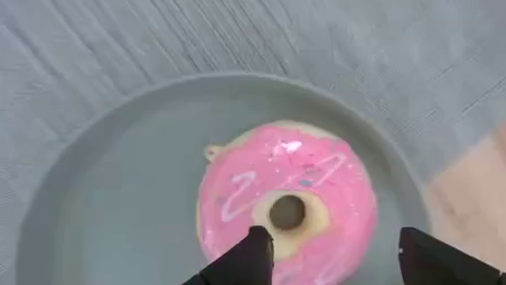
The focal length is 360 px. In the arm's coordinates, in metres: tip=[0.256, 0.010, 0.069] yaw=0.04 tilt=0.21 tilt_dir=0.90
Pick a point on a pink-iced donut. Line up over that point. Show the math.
Pink-iced donut: at (287, 182)
Where the gripper would land: (312, 202)
Offset right in the image ≈ -0.011 m
Offset up in the image ≈ 0.008 m
Image right, in the arm's axes = (cos(yaw), sin(yaw)) = (cos(0.04), sin(0.04)) = (0.999, 0.040)
Image up, in the arm's axes = (-sin(yaw), cos(yaw)) = (-0.040, 0.999)
Move = offset right · image right + offset up · image up = -0.011 · (0.999, 0.040) + 0.008 · (-0.040, 0.999) = (-0.011, 0.008) m
Target = tip + move = (0.256, 0.010) + (-0.011, 0.008) = (0.245, 0.018) m
Length of the move = √((-0.011)² + 0.008²) = 0.014 m
Already lined up (within 0.02 m)? 0.014 < 0.02, so yes
